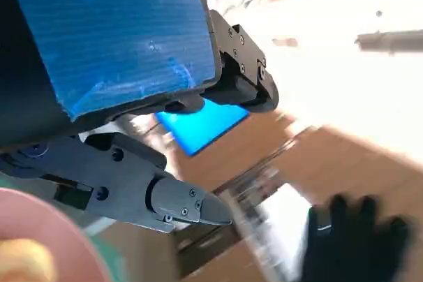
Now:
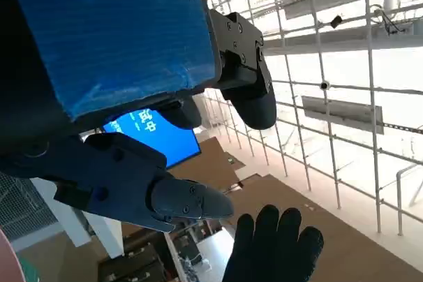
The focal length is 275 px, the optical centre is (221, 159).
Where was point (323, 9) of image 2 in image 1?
out of view
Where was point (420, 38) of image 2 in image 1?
out of view
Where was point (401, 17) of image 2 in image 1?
out of view
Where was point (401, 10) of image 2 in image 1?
out of view
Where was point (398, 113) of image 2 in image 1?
out of view
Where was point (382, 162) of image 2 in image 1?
out of view
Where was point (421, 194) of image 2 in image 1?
out of view
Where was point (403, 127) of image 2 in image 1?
out of view
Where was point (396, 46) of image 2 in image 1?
out of view
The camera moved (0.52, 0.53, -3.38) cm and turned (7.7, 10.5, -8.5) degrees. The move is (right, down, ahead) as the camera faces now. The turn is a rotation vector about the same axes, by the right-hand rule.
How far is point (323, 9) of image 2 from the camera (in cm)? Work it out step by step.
Same point in image 1: out of view, so can't triangulate
Depth by eye ~ 268.3 cm
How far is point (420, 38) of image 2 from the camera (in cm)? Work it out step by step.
Same point in image 1: out of view, so can't triangulate
Depth by eye ~ 197.6 cm
